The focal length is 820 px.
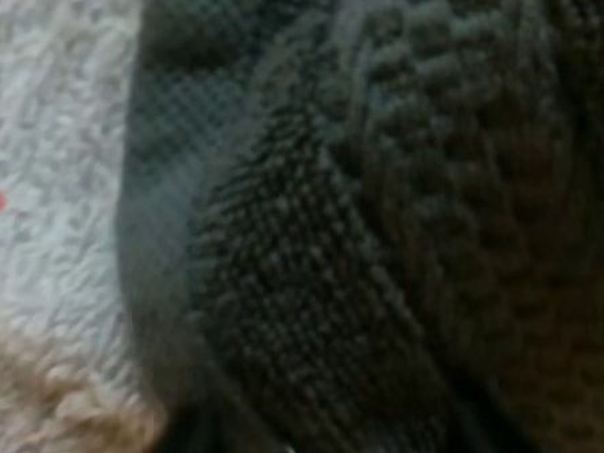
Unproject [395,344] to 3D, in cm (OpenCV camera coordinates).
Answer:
(1.2, 1.6, 10.9)

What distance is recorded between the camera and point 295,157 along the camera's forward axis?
10.4 cm

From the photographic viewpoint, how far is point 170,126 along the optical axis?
121mm

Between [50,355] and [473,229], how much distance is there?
0.07 m

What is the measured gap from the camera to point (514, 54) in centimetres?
9.0

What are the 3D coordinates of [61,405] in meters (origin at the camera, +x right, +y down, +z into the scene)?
(-0.037, 0.028, 0.128)

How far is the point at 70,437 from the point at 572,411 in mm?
75

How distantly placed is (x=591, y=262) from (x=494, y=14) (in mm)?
32

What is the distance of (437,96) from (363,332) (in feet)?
0.11

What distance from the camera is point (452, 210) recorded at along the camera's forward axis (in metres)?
0.10

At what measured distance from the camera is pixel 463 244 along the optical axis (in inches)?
4.06

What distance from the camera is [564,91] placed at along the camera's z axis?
0.281 ft

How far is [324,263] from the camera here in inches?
4.21

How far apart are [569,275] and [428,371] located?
23 millimetres

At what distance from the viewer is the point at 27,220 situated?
0.12 metres

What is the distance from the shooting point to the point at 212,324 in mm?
112

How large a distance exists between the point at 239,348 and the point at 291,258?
15 millimetres

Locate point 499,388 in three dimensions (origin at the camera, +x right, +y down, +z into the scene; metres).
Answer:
(0.027, 0.022, 0.113)
